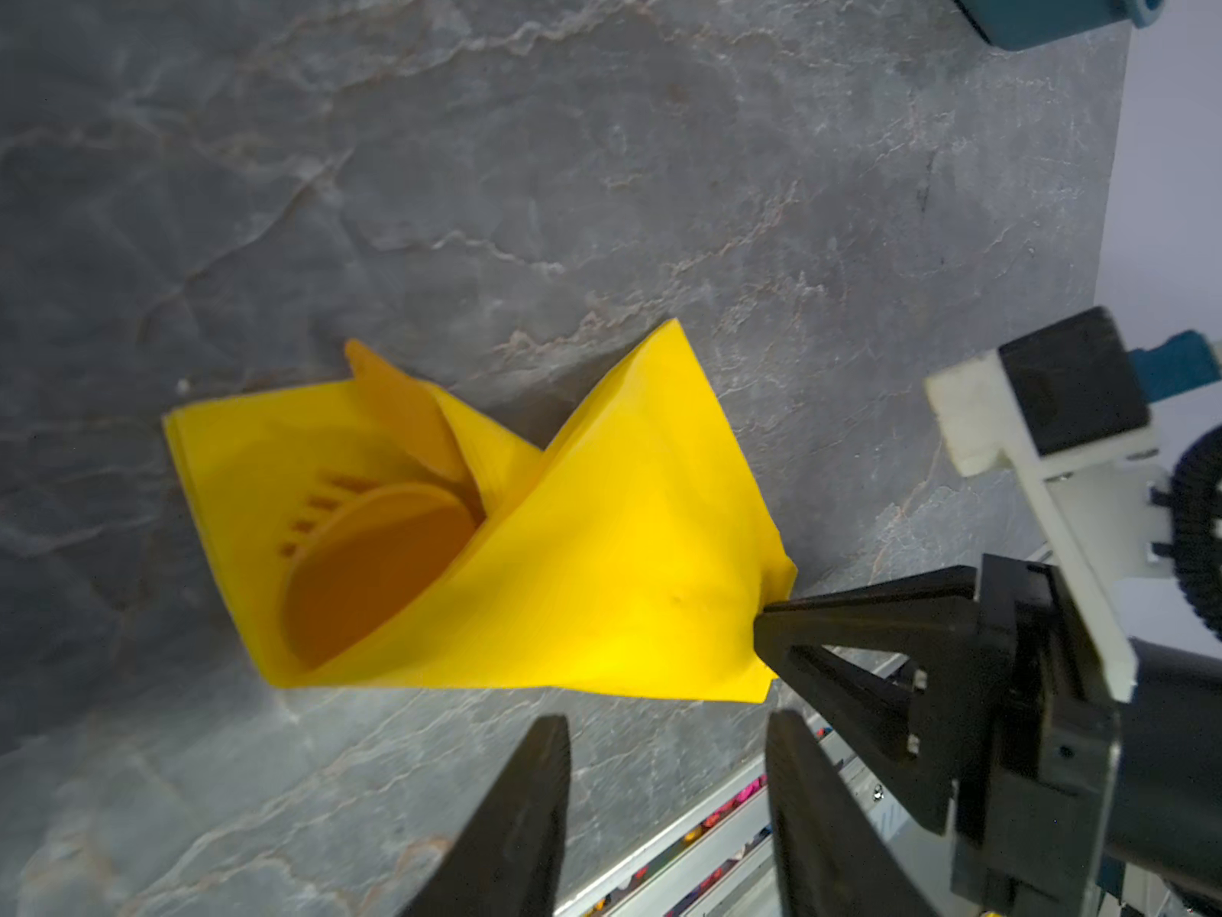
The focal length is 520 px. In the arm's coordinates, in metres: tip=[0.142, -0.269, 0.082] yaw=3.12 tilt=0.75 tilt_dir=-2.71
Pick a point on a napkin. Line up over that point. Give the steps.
Napkin: pixel (598, 571)
Going straight down, the gripper lands at: (531, 642)
Gap right in the image ≈ 0.023 m
Gap up in the image ≈ 0.010 m
Image right, in the arm's axes = (cos(yaw), sin(yaw)) = (cos(3.12), sin(3.12)) = (-1.000, 0.022)
Image up, in the arm's axes = (-sin(yaw), cos(yaw)) = (-0.022, -1.000)
Move = gap right × image right + gap up × image up = 0.023 × (-1.000, 0.022) + 0.010 × (-0.022, -1.000) = (-0.023, -0.009) m
New position = tip + move = (0.142, -0.269) + (-0.023, -0.009) = (0.119, -0.278) m
Length of the move = √((-0.023)² + (-0.009)²) = 0.025 m
Lined up to begin with (within 0.02 m)? 0.025 ≥ 0.02, so no
